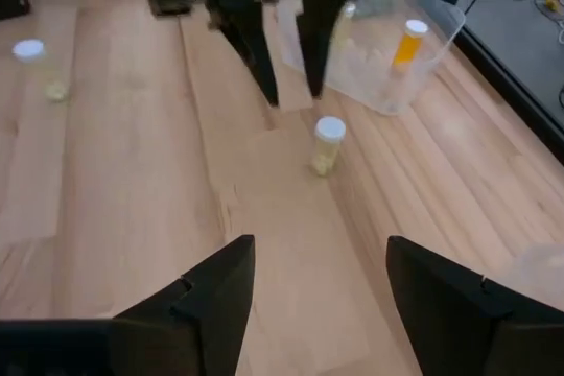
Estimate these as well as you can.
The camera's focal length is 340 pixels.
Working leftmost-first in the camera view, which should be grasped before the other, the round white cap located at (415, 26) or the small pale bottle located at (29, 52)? the small pale bottle
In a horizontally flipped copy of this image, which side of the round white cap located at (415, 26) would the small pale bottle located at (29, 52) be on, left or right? right
